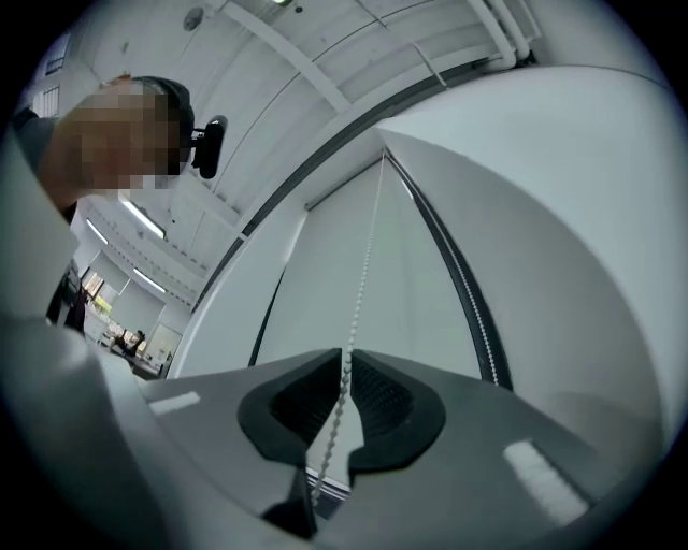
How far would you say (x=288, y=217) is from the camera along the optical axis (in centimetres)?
102.1

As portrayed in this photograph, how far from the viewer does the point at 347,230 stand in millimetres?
636

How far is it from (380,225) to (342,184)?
28.42 inches

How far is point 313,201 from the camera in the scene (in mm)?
1185

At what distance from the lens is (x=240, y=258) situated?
657 millimetres

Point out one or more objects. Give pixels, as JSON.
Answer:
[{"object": "bead chain", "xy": [364, 270]}]

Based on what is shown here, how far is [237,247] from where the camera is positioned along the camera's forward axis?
189.1 centimetres

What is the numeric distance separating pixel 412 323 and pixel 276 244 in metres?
0.827

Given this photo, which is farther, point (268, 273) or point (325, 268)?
point (268, 273)

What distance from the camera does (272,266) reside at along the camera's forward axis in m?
0.799

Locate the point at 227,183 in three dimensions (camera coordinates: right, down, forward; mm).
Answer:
(-1275, -954, 1351)

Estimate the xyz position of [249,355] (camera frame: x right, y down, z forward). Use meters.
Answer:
(-0.392, 0.324, 0.550)

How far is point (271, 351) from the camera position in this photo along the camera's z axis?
0.499 metres

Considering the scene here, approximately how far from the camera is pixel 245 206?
1573 mm

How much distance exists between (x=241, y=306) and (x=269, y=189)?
3.628 feet

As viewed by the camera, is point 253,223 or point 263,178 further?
point 253,223

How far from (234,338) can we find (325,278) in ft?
1.405

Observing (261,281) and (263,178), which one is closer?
(261,281)
